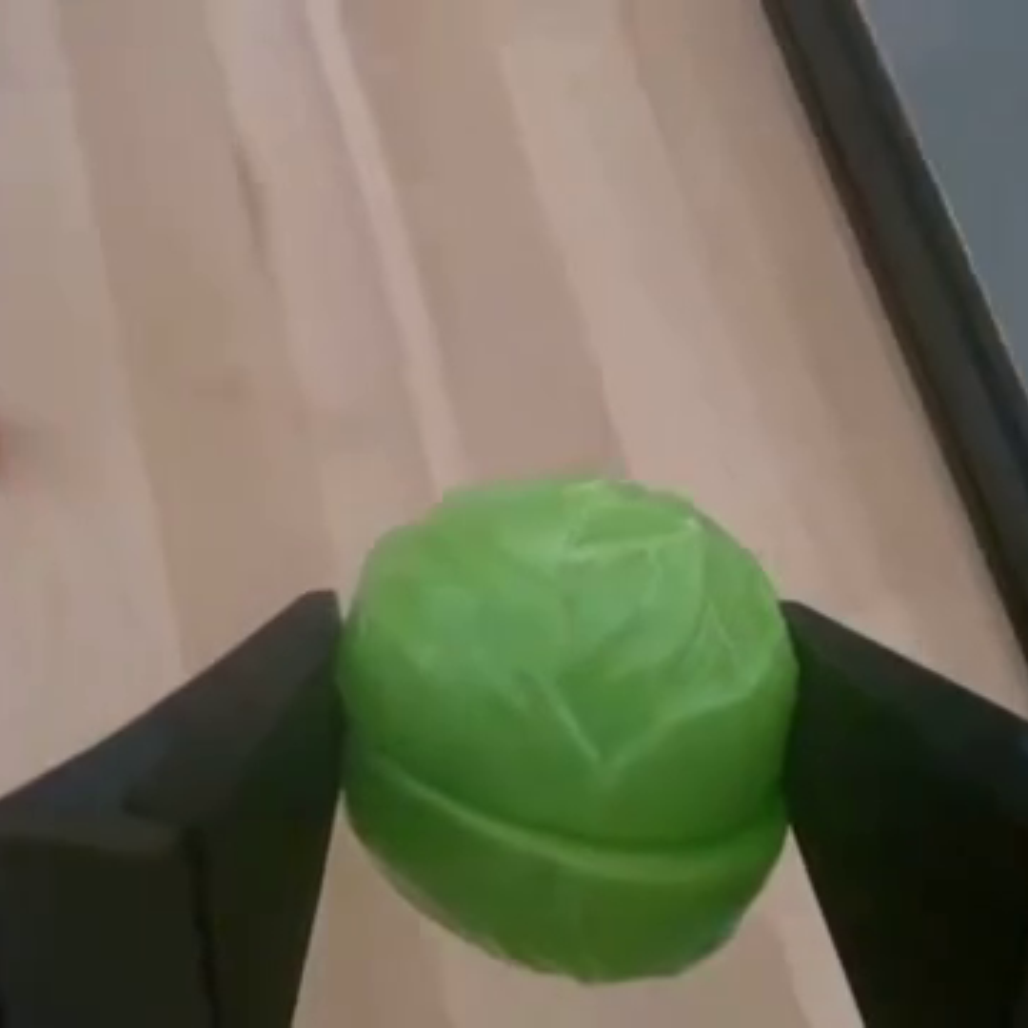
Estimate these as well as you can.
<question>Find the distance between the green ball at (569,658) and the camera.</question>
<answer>~8.4 cm</answer>
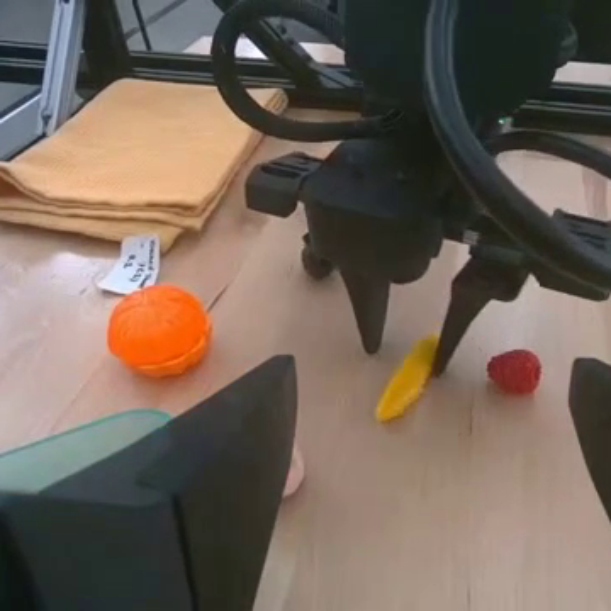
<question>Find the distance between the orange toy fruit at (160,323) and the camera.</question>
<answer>~28.7 cm</answer>
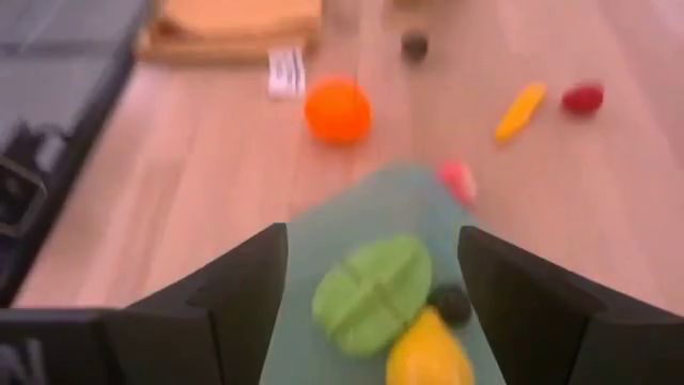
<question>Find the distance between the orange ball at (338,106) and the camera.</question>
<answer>~26.2 cm</answer>
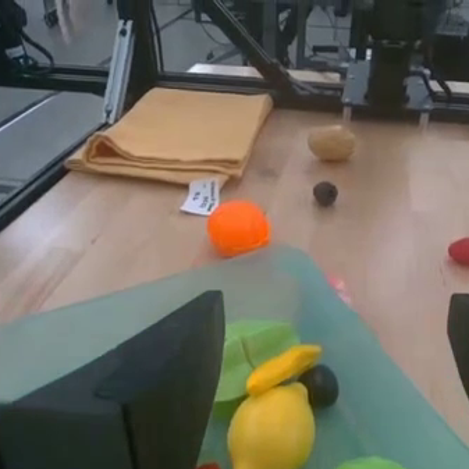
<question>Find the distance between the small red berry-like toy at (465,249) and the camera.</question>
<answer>~37.5 cm</answer>
